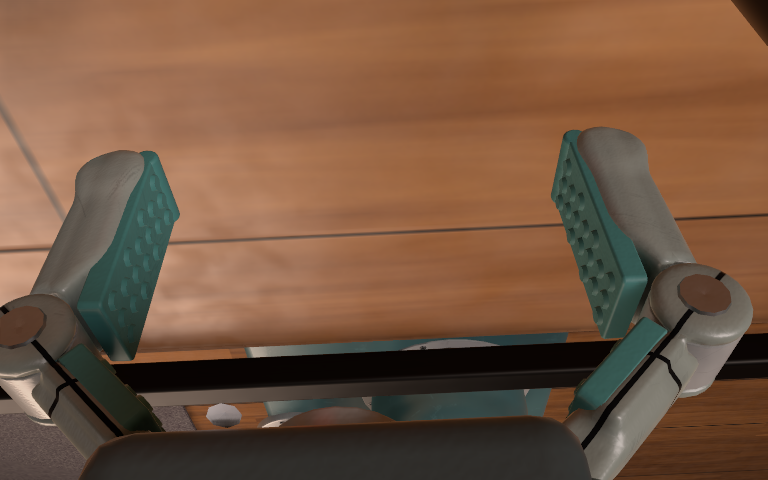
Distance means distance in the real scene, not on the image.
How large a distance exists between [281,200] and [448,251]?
8.4 cm

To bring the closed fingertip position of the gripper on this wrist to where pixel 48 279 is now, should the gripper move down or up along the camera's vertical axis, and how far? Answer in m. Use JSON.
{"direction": "down", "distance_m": 0.019}

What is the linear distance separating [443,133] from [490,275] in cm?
9.6

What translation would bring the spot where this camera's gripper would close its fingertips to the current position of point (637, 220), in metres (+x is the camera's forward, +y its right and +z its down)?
(-0.023, 0.041, 0.010)

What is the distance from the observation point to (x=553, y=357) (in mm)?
367

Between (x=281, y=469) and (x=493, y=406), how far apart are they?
21.07 inches

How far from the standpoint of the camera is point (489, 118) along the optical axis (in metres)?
0.255

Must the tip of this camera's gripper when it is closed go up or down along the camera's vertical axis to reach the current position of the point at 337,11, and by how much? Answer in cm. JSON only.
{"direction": "up", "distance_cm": 6.4}

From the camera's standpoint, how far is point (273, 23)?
222mm

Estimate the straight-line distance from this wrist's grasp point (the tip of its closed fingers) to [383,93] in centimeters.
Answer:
13.2

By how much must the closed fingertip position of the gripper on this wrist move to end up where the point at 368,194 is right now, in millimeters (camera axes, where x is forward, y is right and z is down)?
(164, -3, -7)

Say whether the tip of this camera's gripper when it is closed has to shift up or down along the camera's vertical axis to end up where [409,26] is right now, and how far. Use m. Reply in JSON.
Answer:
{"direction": "up", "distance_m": 0.061}

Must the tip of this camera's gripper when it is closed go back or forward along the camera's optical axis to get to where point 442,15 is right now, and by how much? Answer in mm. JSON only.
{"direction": "forward", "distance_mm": 102}

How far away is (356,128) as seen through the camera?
25.6 cm

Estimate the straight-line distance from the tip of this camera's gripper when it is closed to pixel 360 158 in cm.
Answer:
15.0

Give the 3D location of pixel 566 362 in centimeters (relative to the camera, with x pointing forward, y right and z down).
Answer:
(36.4, 10.2, 6.8)

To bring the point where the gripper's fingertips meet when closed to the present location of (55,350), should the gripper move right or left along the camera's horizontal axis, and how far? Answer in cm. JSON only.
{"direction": "left", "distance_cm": 3.9}

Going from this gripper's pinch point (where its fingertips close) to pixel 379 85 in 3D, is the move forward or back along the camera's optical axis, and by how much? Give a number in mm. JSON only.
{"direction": "forward", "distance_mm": 122}

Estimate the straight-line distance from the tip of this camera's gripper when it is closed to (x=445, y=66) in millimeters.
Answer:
130

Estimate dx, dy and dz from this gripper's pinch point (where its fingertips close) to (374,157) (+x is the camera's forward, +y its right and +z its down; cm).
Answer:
(14.8, 0.0, -2.1)
